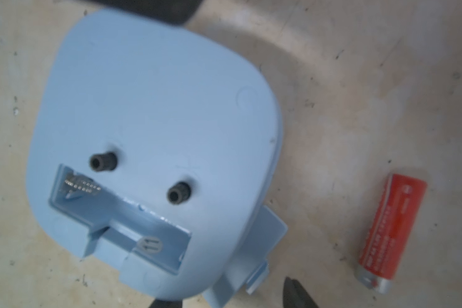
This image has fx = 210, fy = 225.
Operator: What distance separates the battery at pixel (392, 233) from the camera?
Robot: From the viewpoint of this photo, the battery at pixel (392, 233) is 8.5 cm away.
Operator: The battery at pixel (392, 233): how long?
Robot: At its longest, the battery at pixel (392, 233) measures roughly 4.7 cm.
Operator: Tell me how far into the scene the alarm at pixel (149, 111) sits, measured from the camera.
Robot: In this image, the depth of the alarm at pixel (149, 111) is roughly 7.2 cm.
